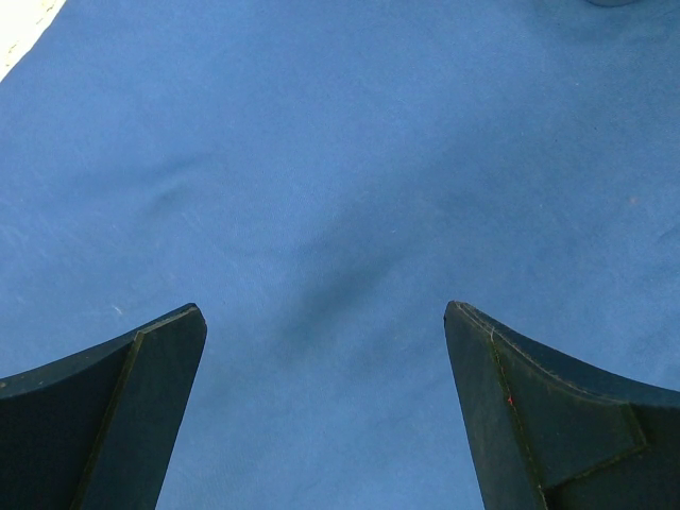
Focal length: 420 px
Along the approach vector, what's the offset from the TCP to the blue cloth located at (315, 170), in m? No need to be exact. 0.10 metres
